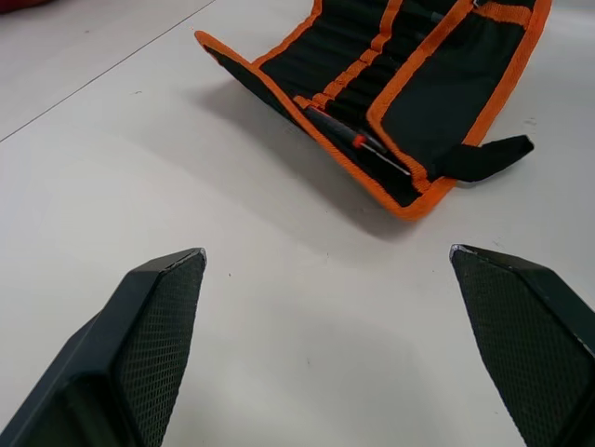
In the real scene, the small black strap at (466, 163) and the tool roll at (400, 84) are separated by 7.2 cm, point to point.
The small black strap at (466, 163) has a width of 1.8 cm.
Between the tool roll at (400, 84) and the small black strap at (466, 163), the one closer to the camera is the small black strap.
